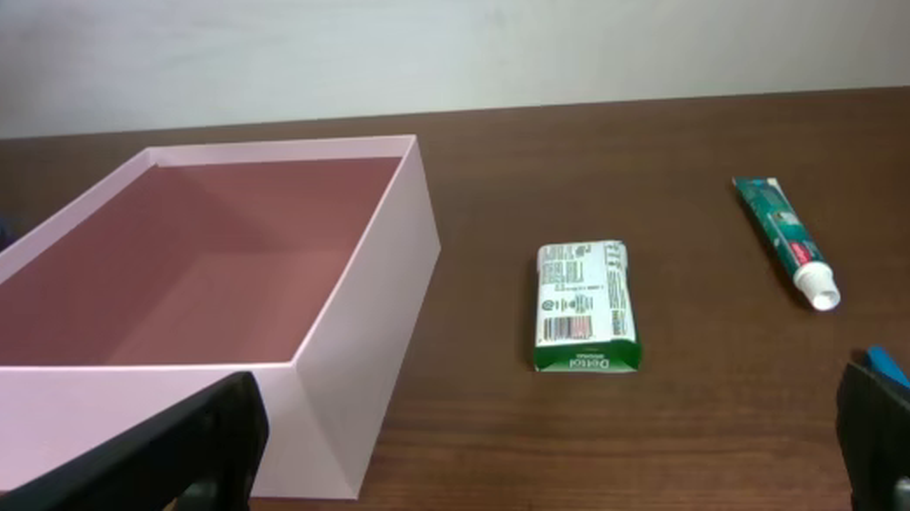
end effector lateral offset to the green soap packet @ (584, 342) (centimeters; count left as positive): -2.4
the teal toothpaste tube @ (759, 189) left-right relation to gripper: right
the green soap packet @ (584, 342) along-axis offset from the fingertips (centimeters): 16.1
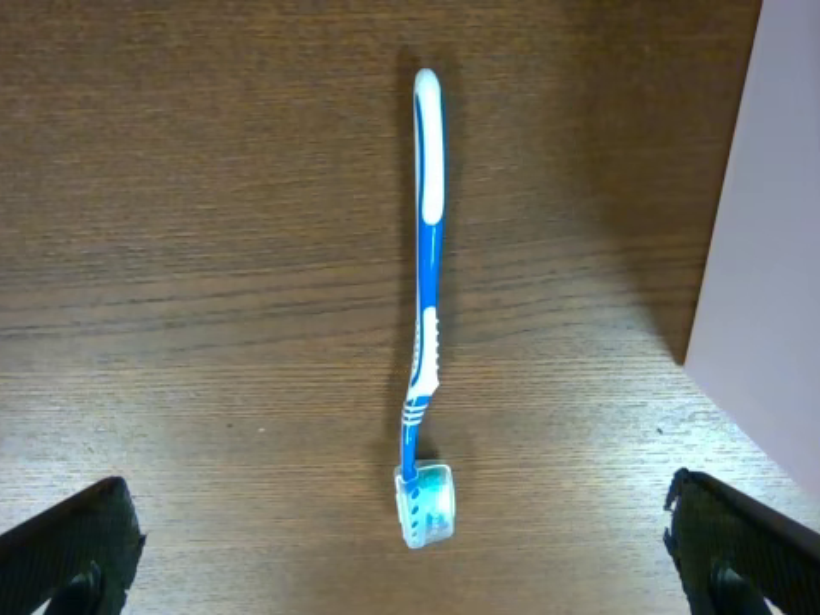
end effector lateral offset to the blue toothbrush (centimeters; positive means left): -0.7
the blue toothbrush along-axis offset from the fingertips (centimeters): 10.7
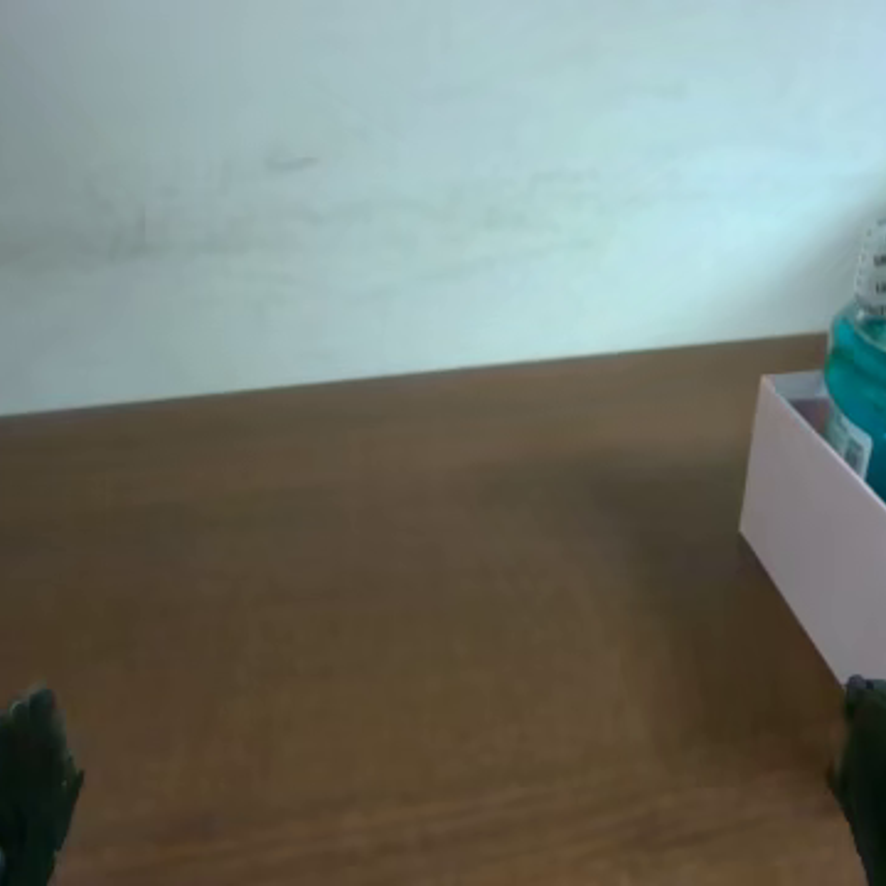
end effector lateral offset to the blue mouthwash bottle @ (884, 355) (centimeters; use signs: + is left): -16.9
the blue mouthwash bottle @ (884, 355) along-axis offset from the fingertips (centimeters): 23.1
